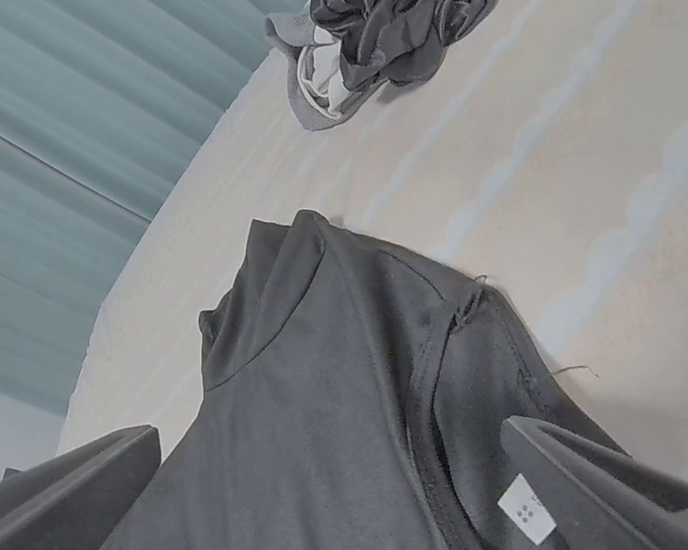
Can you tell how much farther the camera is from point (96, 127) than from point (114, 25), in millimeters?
184 mm
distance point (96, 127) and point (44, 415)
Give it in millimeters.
1935 mm
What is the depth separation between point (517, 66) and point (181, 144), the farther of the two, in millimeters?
1196 mm
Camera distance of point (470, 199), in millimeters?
199 mm
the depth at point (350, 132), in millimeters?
344 mm
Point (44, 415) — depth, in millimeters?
1947 mm
